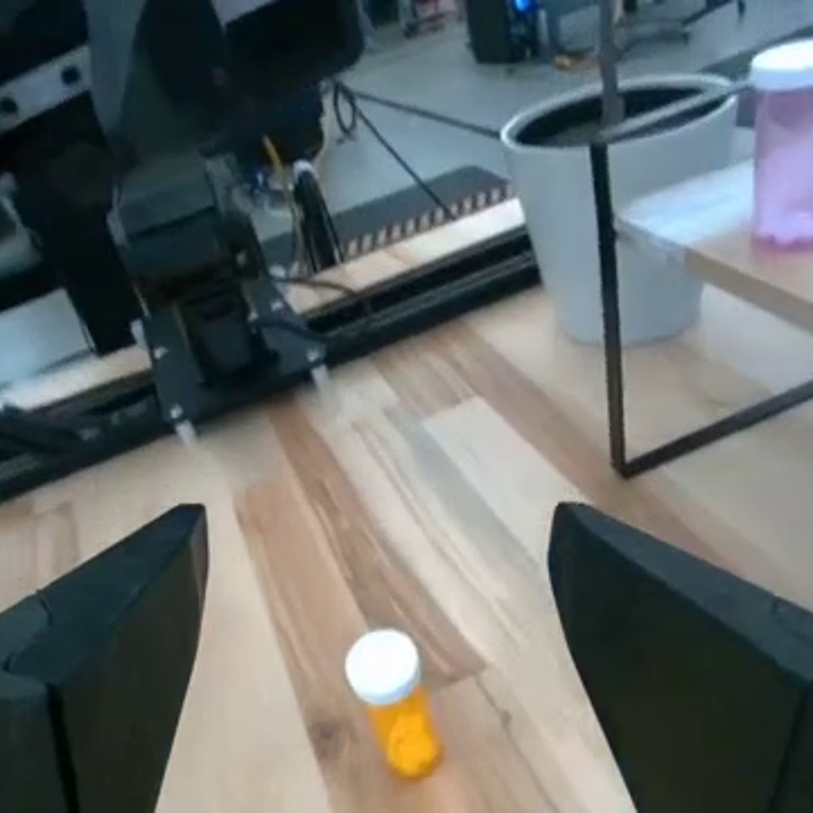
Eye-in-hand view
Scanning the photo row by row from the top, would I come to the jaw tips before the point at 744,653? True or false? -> True.
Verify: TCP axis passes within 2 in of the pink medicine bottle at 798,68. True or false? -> False.
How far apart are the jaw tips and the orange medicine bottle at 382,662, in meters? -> 0.17 m.
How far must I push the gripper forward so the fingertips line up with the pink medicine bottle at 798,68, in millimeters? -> 144 mm.
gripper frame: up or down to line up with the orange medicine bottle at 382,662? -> Down.
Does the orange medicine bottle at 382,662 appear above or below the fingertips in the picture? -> Below.
